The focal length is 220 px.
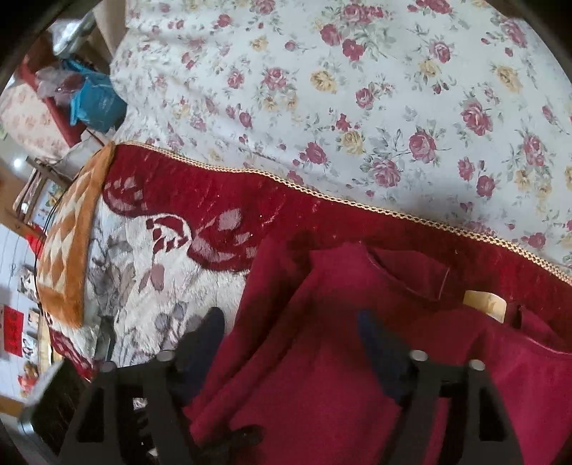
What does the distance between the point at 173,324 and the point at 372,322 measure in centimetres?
20.7

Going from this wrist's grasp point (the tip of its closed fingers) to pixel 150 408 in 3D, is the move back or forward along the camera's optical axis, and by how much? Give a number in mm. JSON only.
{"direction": "back", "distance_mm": 84}

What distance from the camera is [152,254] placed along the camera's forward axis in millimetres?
305

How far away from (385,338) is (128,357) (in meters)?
0.313

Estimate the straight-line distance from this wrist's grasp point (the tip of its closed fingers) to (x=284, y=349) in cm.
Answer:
4.1

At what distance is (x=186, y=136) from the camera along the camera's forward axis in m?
0.302

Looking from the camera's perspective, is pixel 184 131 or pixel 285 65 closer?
pixel 285 65

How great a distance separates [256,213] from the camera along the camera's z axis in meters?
0.255

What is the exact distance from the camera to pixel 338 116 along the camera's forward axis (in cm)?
17.1

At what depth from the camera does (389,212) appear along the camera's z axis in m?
0.213

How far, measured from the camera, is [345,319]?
15.0 cm

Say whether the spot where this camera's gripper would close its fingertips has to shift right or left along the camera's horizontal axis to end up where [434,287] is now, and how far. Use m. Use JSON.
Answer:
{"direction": "right", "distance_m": 0.115}

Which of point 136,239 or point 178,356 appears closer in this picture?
point 178,356

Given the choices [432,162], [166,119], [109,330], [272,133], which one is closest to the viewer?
[432,162]

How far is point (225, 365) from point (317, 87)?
25.3 cm

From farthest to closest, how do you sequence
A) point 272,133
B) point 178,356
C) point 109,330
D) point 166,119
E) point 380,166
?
point 166,119
point 109,330
point 272,133
point 380,166
point 178,356

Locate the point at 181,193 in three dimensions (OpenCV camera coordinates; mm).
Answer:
(-175, -99, 322)

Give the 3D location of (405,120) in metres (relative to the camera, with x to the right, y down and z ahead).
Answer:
(0.098, -0.111, 0.139)

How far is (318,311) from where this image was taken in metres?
0.162

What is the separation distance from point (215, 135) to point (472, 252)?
343mm

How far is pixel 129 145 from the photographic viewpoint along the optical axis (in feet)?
1.057

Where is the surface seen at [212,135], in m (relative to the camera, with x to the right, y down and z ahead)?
(-0.109, -0.170, 0.270)

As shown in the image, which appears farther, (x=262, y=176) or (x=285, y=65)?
(x=262, y=176)

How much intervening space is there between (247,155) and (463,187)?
254 millimetres

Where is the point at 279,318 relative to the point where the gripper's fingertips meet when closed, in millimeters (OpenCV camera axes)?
(-8, 14, 38)

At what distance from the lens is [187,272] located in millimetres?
228
